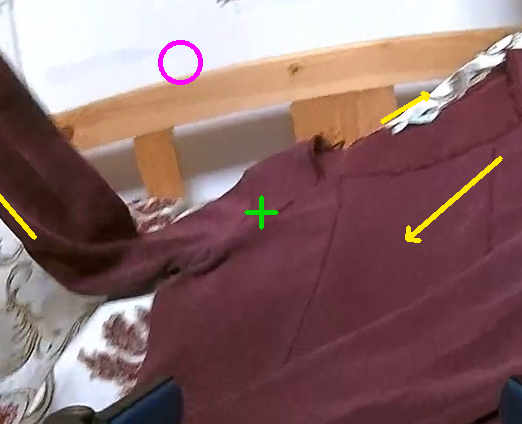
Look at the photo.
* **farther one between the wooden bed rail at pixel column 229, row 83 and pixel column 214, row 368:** wooden bed rail at pixel column 229, row 83
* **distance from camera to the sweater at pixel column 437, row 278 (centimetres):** 29.2
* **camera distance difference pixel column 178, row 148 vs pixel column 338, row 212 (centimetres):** 21.7
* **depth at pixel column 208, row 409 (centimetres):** 27.0
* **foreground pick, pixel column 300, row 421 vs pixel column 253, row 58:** pixel column 300, row 421
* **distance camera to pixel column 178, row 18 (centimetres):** 61.4
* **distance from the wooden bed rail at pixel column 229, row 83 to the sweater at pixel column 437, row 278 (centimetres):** 36.1
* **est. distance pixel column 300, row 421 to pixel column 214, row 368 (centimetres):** 7.6
